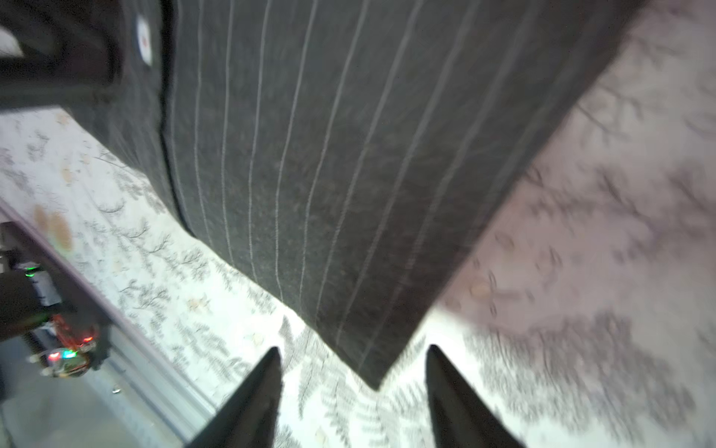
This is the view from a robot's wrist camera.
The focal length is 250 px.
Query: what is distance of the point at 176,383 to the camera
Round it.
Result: The estimated depth of the point at 176,383 from the camera is 22 centimeters.
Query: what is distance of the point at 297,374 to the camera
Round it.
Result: The estimated depth of the point at 297,374 from the camera is 16 centimeters.
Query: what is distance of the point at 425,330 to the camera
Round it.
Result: The estimated depth of the point at 425,330 from the camera is 12 centimeters.
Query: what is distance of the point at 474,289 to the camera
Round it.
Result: The estimated depth of the point at 474,289 from the camera is 11 centimeters.
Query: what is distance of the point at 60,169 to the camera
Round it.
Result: The estimated depth of the point at 60,169 from the camera is 23 centimeters.
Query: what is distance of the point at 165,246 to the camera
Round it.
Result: The estimated depth of the point at 165,246 from the camera is 19 centimeters.
